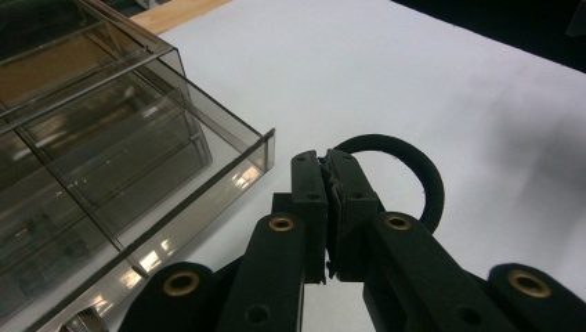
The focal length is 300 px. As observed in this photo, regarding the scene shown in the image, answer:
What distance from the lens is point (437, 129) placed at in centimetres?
27.1

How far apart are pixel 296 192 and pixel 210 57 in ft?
0.94

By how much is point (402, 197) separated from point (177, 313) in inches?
8.06

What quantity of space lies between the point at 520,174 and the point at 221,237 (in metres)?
0.24

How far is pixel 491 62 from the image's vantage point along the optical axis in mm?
335

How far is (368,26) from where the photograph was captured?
0.37 metres

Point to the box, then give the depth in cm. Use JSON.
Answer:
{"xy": [104, 159], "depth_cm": 15.2}

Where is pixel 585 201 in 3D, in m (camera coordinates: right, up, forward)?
(0.227, -0.028, 0.230)

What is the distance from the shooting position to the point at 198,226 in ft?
0.43

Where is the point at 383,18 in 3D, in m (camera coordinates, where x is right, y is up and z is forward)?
(0.118, 0.189, 0.383)

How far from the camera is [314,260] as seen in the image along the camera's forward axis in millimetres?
79

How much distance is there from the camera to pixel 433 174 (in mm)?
89

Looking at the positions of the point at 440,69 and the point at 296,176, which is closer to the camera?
the point at 296,176

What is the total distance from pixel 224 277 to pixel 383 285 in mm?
36

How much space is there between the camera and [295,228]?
7.0 cm

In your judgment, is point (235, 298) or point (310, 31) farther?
point (310, 31)

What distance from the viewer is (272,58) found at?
0.33 m

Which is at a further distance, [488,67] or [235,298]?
[488,67]
